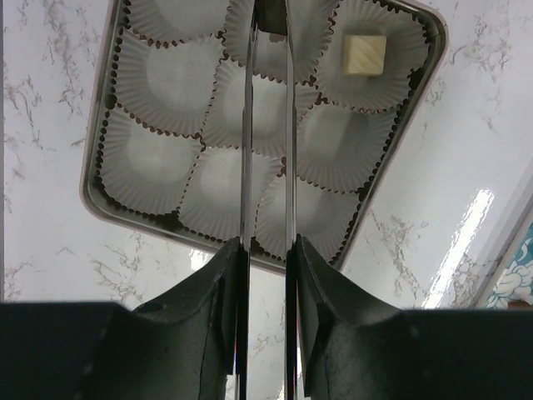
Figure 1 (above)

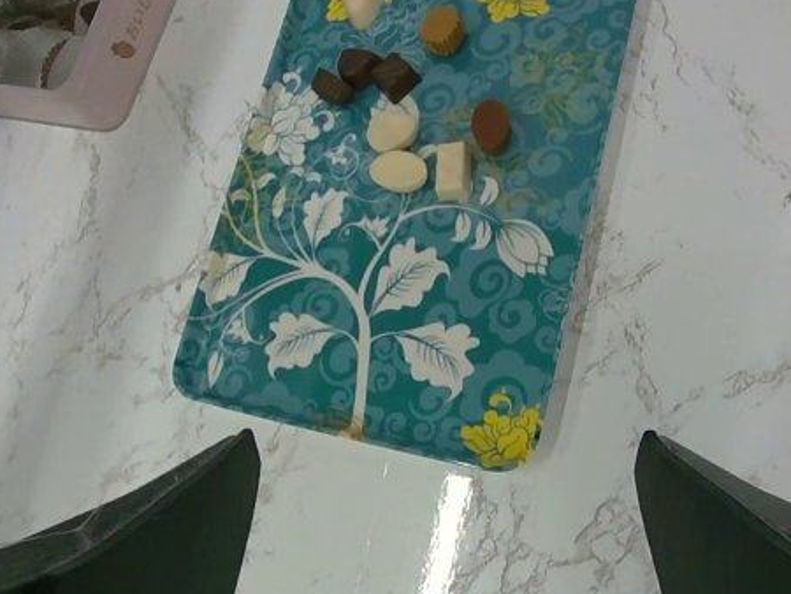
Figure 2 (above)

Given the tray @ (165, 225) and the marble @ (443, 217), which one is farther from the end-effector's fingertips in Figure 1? marble
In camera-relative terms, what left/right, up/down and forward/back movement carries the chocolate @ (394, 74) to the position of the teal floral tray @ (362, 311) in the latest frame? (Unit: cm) left by 1.9, then down by 16.5, then back by 2.0
